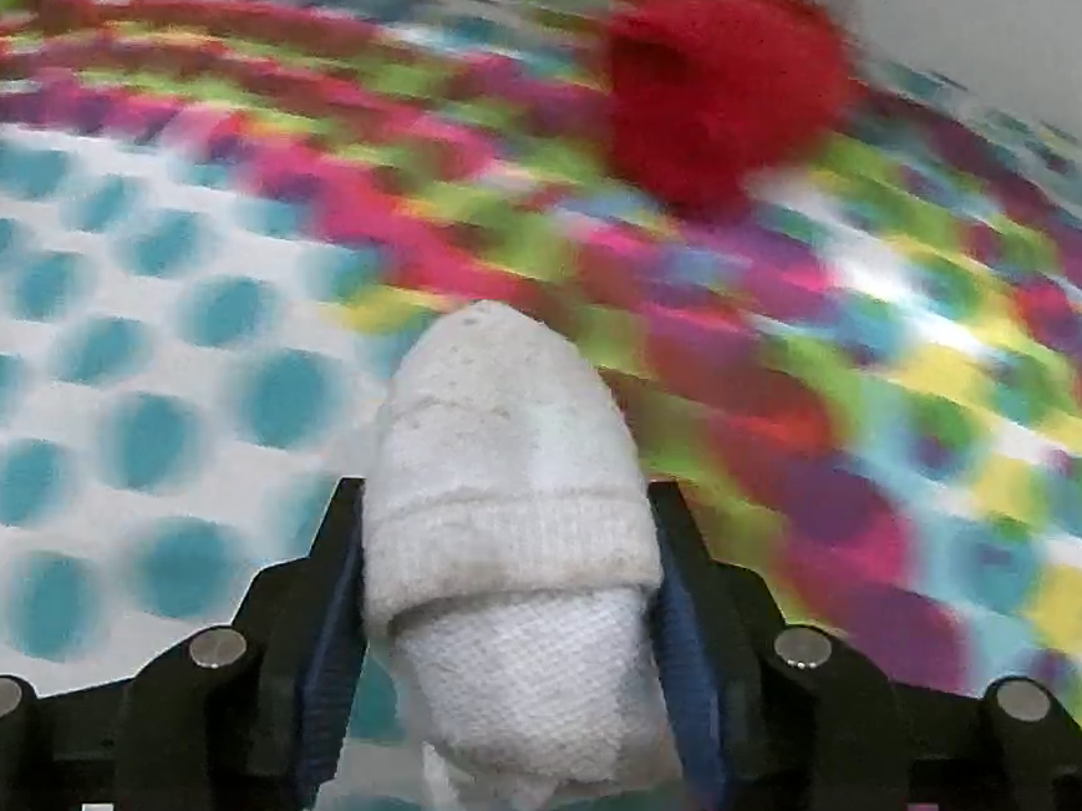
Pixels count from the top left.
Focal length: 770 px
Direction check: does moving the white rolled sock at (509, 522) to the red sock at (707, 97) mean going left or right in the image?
right

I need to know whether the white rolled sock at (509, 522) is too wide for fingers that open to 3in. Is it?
No

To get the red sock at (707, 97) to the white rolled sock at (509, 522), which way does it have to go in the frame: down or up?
down

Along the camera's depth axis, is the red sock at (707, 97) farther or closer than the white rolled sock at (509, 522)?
farther

